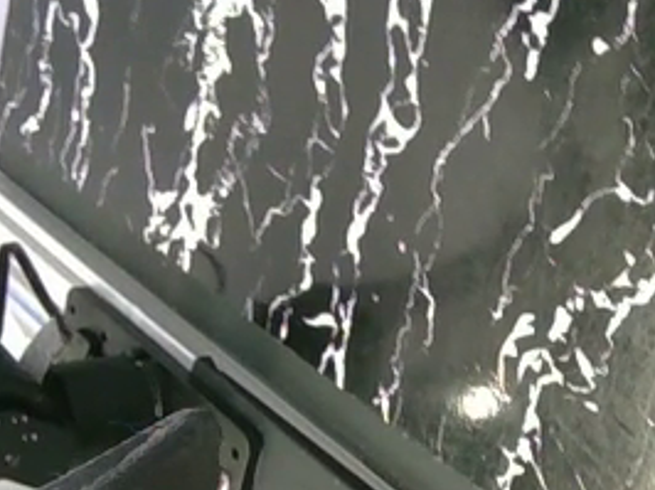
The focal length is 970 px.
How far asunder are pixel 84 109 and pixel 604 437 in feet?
1.37

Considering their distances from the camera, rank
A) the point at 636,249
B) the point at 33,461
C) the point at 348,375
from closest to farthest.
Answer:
the point at 636,249
the point at 348,375
the point at 33,461

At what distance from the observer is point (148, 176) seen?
602 millimetres

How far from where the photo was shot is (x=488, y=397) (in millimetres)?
412

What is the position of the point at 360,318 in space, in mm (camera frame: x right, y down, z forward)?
(17, 36, 472)

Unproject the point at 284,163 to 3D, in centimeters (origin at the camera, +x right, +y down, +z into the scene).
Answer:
(-2.0, -4.1, 51.0)

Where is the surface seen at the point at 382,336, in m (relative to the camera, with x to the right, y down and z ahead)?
(0.027, 0.043, 0.460)

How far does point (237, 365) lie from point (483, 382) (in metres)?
0.18

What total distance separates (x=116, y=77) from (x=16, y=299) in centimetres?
19.4

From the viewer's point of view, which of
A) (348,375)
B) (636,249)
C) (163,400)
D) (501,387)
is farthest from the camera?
(163,400)

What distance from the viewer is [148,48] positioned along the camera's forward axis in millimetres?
598

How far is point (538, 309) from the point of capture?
39.2 cm

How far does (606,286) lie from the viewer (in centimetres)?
36.7

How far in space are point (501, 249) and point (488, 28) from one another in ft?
0.31

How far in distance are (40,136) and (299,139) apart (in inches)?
10.46

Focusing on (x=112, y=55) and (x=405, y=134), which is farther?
(x=112, y=55)

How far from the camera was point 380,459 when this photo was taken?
474 millimetres

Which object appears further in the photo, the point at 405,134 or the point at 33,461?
the point at 33,461

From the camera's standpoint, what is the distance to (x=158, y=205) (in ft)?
1.96

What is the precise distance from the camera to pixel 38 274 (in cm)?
70.5

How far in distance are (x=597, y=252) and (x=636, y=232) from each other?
0.77 inches

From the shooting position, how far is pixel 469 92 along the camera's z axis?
417 millimetres

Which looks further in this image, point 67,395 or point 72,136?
point 72,136
